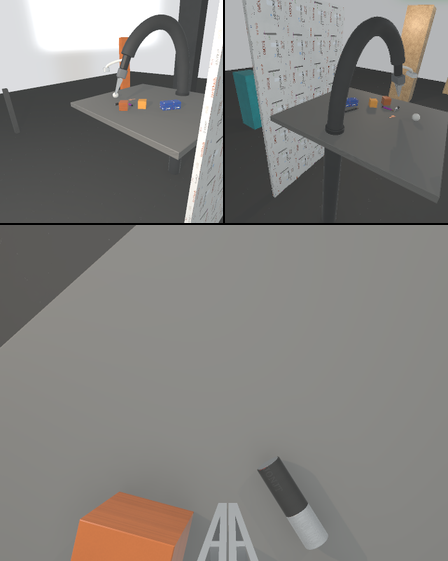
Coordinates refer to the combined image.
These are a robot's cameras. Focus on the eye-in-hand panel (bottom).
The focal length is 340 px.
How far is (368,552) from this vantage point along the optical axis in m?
0.191

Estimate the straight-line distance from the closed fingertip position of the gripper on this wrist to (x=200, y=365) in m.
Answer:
0.097

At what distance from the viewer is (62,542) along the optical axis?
0.209 meters

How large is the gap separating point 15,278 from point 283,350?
982 millimetres

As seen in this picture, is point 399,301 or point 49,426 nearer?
point 399,301

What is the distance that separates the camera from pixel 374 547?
191 mm

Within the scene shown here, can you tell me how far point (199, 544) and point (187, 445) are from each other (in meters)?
0.059

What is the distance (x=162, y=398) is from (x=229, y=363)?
0.045 m

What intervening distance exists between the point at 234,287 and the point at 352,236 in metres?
0.071

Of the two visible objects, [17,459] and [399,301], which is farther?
[17,459]

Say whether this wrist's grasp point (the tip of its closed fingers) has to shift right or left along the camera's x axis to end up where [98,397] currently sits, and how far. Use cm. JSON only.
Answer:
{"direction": "left", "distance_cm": 7.7}

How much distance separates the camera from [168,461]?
20.3cm

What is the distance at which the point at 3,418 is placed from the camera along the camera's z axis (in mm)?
214

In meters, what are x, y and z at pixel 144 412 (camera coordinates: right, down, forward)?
(-0.047, 0.012, 0.204)

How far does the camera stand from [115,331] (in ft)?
0.677

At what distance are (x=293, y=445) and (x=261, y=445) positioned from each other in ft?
0.059

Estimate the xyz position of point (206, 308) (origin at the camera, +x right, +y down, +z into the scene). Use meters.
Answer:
(-0.010, -0.049, 0.201)

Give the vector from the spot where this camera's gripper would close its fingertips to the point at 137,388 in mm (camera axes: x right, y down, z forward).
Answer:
(-53, -46, 80)

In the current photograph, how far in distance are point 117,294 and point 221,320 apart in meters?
0.065

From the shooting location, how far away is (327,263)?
0.194 meters

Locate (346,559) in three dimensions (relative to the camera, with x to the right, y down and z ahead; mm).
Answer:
(69, 93, 192)

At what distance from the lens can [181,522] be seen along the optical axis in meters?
0.182

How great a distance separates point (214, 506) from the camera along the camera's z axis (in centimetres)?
20.0
